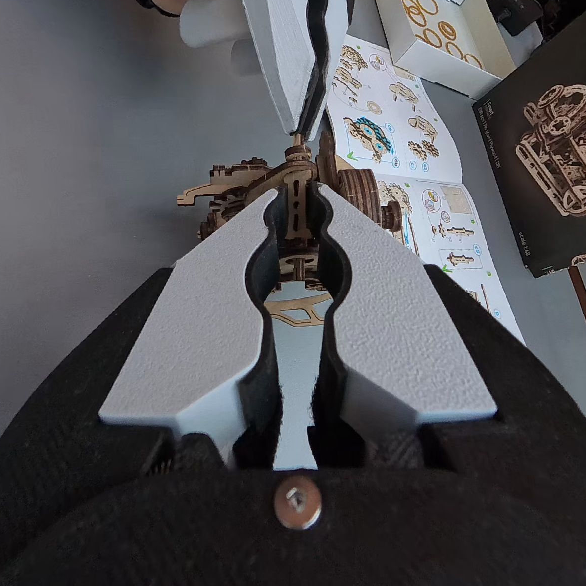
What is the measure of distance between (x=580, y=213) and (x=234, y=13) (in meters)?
0.306

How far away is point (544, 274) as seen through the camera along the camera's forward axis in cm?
33.8

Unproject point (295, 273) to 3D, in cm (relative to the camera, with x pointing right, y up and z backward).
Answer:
(0.1, 0.9, -15.5)

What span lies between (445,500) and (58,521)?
0.048m

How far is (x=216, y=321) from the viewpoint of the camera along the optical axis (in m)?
0.084

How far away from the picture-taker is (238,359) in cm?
7.6

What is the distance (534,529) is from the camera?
0.173 ft

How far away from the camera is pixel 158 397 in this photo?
7.2 cm

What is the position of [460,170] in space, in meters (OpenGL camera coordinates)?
(0.157, 0.115, -0.355)

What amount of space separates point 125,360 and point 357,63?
345 millimetres

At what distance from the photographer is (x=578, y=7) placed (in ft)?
5.906

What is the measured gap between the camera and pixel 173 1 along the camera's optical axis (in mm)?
180

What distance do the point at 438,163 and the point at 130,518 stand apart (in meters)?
0.340

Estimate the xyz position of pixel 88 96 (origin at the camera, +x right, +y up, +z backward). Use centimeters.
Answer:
(-11.1, 10.8, -20.5)

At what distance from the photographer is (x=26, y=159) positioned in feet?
0.603

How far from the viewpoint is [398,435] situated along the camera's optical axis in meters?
0.065
